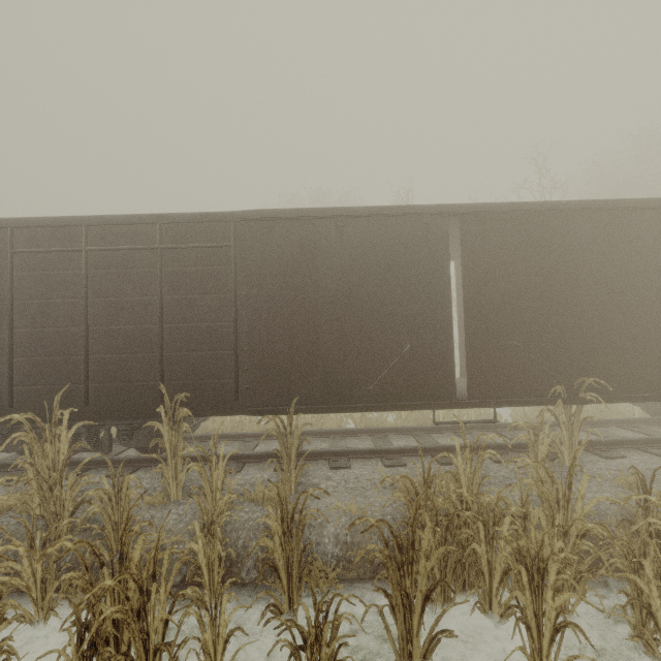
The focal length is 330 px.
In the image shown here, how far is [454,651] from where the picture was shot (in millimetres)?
3617

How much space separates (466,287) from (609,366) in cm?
297

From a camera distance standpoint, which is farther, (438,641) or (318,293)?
(318,293)

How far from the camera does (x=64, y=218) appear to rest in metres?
5.94

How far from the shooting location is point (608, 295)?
6043 millimetres

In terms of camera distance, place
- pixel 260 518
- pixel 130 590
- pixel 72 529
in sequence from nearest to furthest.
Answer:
pixel 130 590 < pixel 260 518 < pixel 72 529

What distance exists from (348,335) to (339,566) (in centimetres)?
343

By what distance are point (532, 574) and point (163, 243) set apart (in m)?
6.88

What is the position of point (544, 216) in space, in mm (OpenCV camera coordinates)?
(3929, -2092, 6059)

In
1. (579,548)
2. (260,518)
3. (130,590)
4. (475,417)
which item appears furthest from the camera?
(475,417)

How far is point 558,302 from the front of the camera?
19.7ft

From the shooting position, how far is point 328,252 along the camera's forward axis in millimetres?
5988

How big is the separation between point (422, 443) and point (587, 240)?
511 centimetres

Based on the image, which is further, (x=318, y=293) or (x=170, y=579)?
(x=318, y=293)

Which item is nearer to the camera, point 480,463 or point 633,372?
point 480,463

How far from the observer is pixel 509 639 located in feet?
12.2

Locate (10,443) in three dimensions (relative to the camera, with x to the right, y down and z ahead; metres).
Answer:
(-6.12, 2.16, 6.32)

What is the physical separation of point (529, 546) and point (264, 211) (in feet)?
19.1

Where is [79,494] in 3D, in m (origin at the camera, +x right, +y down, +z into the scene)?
(-4.32, 2.81, 5.67)

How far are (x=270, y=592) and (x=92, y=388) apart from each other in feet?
15.1

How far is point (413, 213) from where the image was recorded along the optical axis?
591cm

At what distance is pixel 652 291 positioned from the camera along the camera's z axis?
6051 mm

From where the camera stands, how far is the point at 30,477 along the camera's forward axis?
4.50m
